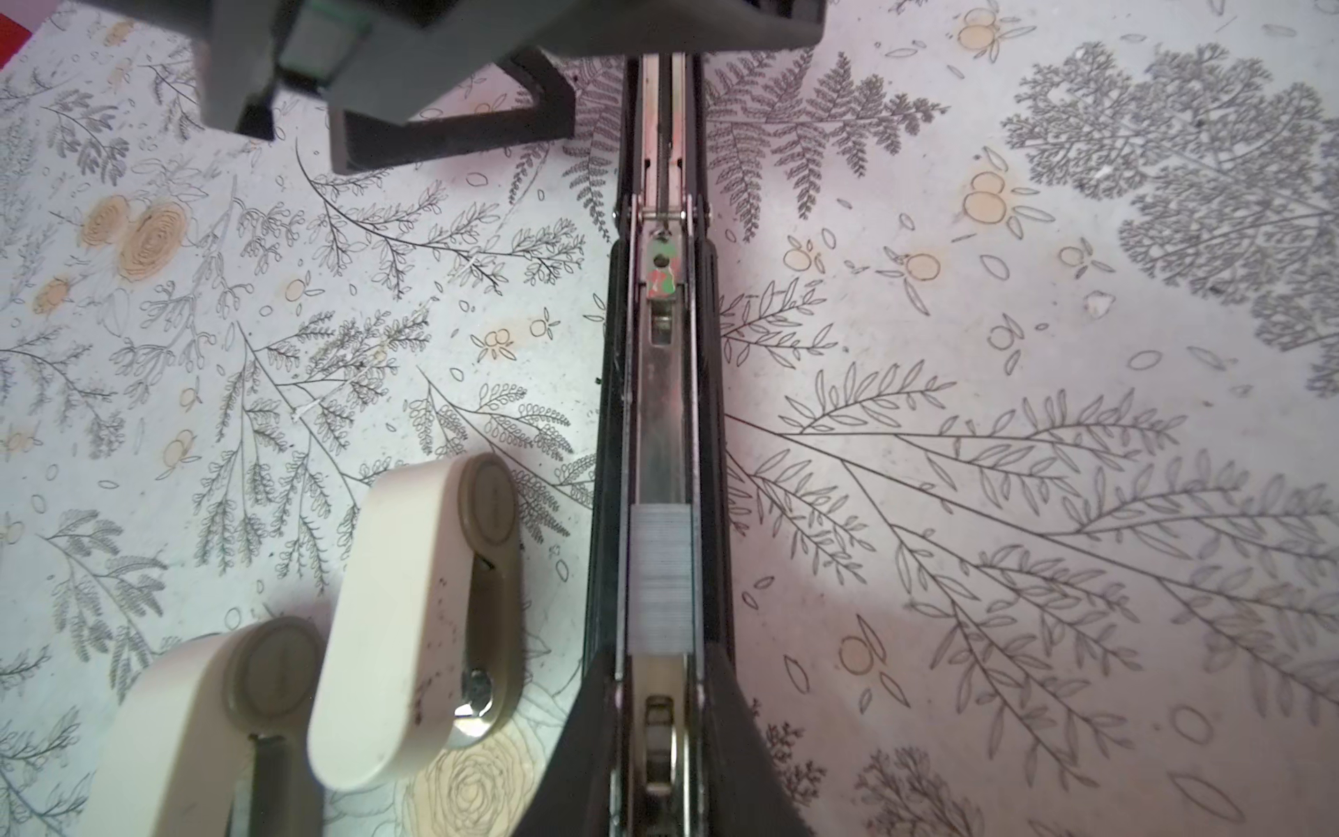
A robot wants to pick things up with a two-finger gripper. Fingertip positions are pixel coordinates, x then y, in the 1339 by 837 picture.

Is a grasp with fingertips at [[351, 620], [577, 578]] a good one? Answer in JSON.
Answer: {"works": true}

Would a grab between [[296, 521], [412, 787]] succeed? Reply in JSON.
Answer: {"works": false, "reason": "slips"}

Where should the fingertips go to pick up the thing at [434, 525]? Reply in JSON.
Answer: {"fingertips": [[459, 781], [504, 430]]}

